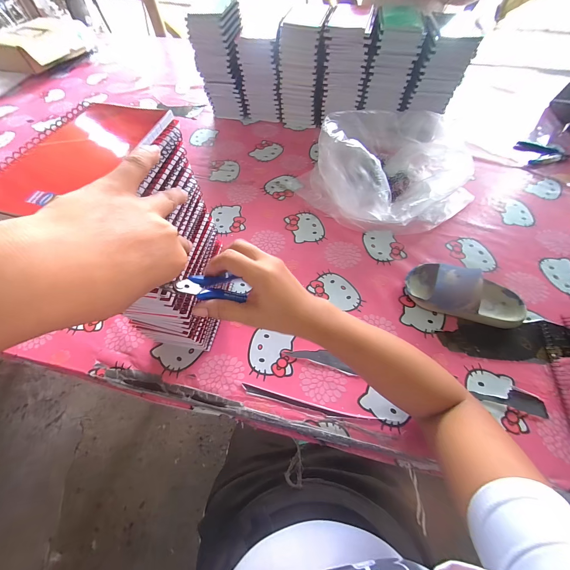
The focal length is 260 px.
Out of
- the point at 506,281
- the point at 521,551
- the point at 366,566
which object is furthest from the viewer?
the point at 506,281

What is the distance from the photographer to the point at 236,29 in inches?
21.99

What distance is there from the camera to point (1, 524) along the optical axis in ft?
3.182

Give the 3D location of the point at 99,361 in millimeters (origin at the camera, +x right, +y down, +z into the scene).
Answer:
(-283, 117, 390)

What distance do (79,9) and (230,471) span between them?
2281 millimetres

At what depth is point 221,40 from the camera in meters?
0.573

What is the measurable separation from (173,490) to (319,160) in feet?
4.206

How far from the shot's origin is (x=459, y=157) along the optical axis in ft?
1.627

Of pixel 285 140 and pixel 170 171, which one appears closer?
pixel 170 171

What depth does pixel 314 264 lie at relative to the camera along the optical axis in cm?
47.9

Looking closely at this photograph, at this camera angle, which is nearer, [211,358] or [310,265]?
[211,358]

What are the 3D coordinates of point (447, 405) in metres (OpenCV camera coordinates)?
(0.171, 0.127, 0.270)

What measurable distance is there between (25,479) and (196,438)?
0.681m

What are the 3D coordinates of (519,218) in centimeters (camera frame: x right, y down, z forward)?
(49.0, -13.8, 53.6)

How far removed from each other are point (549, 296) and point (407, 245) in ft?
0.787

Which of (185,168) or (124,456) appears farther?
(124,456)

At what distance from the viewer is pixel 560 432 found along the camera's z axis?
1.102 feet

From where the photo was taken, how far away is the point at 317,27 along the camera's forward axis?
0.530 meters

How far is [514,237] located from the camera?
0.524 m

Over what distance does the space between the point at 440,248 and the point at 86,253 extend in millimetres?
539

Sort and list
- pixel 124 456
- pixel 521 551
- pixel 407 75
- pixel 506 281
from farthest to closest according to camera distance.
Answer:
pixel 124 456
pixel 407 75
pixel 506 281
pixel 521 551

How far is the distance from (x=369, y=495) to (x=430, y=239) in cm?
45.9

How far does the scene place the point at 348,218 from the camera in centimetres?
50.3
